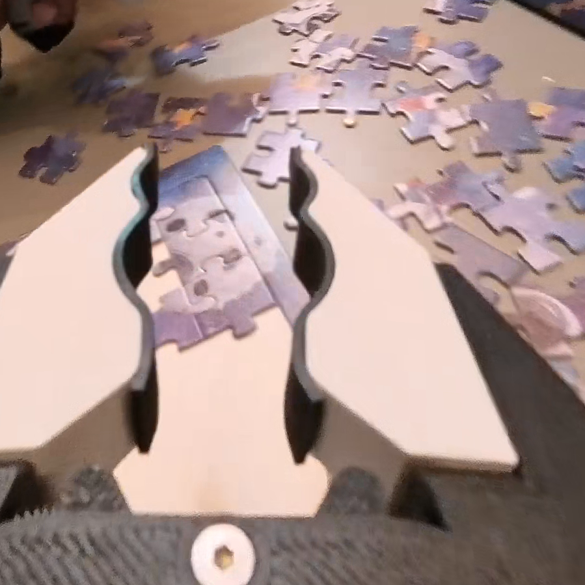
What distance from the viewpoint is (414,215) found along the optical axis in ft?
0.734

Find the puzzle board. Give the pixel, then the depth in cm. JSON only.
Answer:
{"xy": [210, 183], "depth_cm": 24.5}

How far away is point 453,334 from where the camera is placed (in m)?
0.085

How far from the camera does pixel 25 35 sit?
0.942 ft

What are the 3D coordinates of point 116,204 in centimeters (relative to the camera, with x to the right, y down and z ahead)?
(-3.6, -1.8, 10.1)

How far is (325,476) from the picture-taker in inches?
7.15

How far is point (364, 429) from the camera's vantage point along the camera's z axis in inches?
2.84

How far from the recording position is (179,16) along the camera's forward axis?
319 mm

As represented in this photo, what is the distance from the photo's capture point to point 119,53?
1.013 ft

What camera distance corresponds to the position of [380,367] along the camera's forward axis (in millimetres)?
79
